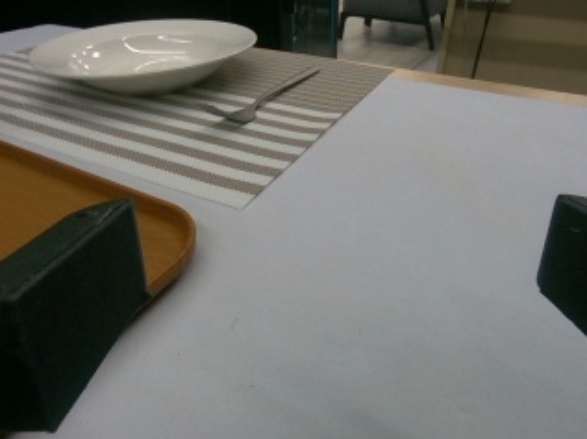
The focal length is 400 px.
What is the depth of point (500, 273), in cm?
18.9
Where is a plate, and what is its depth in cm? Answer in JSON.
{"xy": [141, 56], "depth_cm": 45.2}
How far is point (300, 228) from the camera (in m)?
0.218
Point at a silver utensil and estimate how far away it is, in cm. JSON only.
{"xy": [243, 115], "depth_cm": 33.8}
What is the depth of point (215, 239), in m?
0.211
